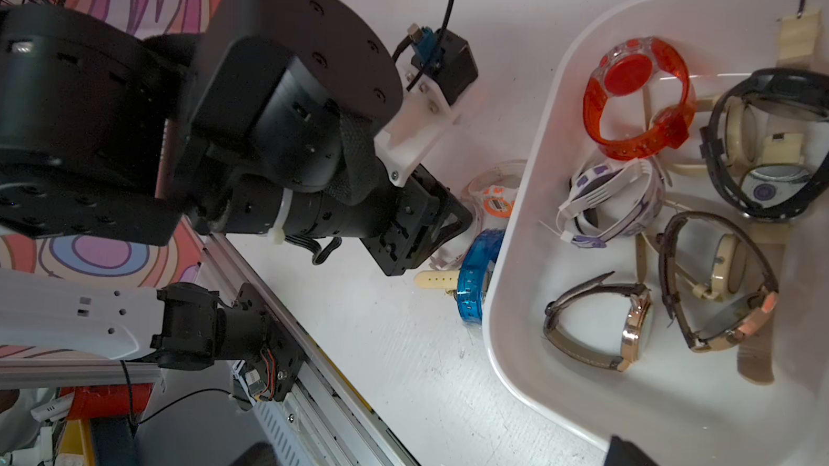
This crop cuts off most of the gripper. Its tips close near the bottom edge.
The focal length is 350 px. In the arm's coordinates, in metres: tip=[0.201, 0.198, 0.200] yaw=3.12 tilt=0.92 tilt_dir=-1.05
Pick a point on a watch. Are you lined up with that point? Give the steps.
Watch: at (638, 58)
Spot straight below the gripper: (578, 416)
Offset right in the image: about 0.057 m
Offset up in the image: about 0.216 m
Image right, in the arm's axes = (cos(yaw), sin(yaw)) = (cos(3.12), sin(3.12)) = (-1.000, 0.022)
Image up, in the arm's axes = (-sin(yaw), cos(yaw)) = (-0.022, -1.000)
Move = offset right * image right + offset up * image up = 0.057 * (-1.000, 0.022) + 0.216 * (-0.022, -1.000) = (-0.062, -0.215) m
Target = tip + move = (0.201, 0.198) + (-0.062, -0.215) = (0.139, -0.017) m
Length of the move = sqrt((-0.062)^2 + (-0.215)^2) = 0.224 m
Lined up (within 0.02 m)? 0.224 >= 0.02, so no
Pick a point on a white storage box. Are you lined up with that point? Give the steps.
White storage box: at (733, 435)
Spot straight below the gripper: (578, 416)
Offset right in the image: about 0.071 m
Offset up in the image: about -0.007 m
Image right, in the arm's axes = (cos(yaw), sin(yaw)) = (cos(3.12), sin(3.12)) = (-1.000, 0.022)
Image up, in the arm's axes = (-sin(yaw), cos(yaw)) = (-0.022, -1.000)
Move = offset right * image right + offset up * image up = 0.071 * (-1.000, 0.022) + (-0.007) * (-0.022, -1.000) = (-0.071, 0.009) m
Target = tip + move = (0.201, 0.198) + (-0.071, 0.009) = (0.130, 0.207) m
Length of the move = sqrt((-0.071)^2 + 0.009^2) = 0.072 m
Lined up (within 0.02 m)? 0.072 >= 0.02, so no
